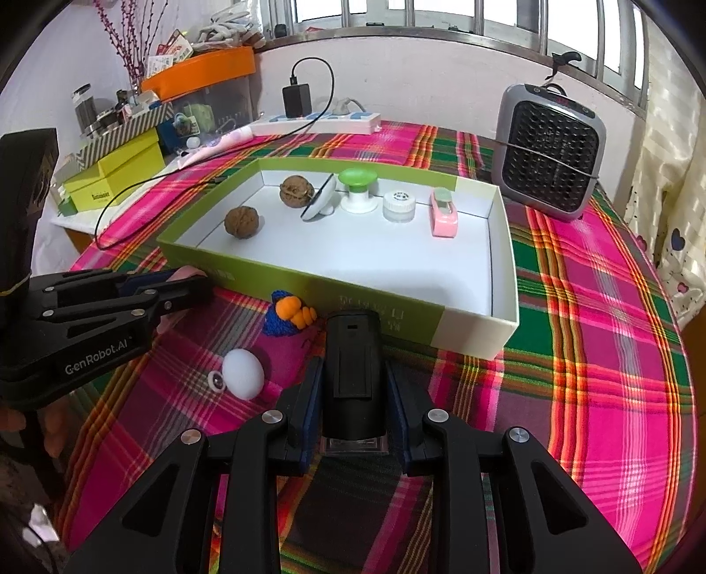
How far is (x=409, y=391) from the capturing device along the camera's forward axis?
0.298 feet

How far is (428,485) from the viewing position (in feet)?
0.315

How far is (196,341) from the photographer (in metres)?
0.151

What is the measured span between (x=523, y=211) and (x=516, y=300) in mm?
176

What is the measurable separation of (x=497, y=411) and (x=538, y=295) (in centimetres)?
9.6

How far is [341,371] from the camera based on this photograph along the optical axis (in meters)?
0.106

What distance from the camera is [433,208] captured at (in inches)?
7.71

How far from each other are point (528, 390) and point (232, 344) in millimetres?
172

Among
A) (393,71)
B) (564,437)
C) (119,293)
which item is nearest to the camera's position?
(564,437)

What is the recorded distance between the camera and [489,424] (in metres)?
0.111

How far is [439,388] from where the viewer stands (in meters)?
0.126

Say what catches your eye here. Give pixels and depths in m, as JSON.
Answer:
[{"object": "pink toy car", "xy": [443, 215], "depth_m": 0.187}, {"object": "white cap", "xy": [399, 203], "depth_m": 0.202}, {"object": "grey fan heater", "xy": [550, 152], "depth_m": 0.180}, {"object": "blue-orange knitted toy", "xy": [289, 315], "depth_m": 0.139}, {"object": "black block", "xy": [353, 366], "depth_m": 0.107}, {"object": "green-topped knob", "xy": [357, 189], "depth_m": 0.210}]

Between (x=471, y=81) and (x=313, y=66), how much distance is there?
1.148 feet

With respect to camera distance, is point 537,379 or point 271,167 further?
point 271,167

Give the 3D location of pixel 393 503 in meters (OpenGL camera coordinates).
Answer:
(0.018, -0.090, -0.092)

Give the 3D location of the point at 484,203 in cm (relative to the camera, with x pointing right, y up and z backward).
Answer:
(11.6, 8.0, -20.6)

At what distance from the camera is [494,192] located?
19.5 centimetres

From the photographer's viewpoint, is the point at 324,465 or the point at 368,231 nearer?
the point at 324,465
